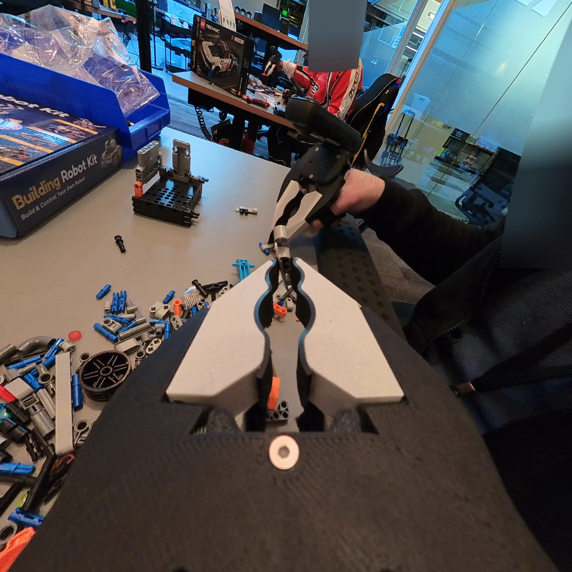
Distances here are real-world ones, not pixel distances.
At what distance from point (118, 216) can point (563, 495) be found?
1.604 ft

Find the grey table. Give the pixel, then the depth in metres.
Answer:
[77, 266], 0.243 metres

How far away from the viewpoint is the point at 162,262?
0.281 m

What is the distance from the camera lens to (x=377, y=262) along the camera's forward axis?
1.944m

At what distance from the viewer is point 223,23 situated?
1.526 meters

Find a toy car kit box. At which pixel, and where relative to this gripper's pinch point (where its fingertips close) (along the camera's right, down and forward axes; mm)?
(221, 58), offset (-370, -1287, 1225)

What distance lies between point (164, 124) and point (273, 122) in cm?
118.9

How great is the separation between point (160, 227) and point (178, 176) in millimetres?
102

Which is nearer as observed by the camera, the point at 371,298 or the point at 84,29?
the point at 371,298

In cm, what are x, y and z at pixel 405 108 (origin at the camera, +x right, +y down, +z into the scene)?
(169.5, -251.0, 340.0)

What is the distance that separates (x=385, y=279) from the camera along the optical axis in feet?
5.929

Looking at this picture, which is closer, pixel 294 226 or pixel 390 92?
pixel 294 226

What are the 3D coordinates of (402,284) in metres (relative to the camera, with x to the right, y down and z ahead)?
(0.898, -0.008, 1.844)

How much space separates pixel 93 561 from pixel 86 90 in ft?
1.642

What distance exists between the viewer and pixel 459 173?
395.6 centimetres

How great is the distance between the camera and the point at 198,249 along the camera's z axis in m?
0.317

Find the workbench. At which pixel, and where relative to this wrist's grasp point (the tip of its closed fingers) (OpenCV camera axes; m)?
(216, 93), offset (-0.384, -1.052, 1.177)

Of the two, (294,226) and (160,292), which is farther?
(294,226)

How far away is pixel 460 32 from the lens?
8.412ft

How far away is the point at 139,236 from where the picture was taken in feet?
0.981
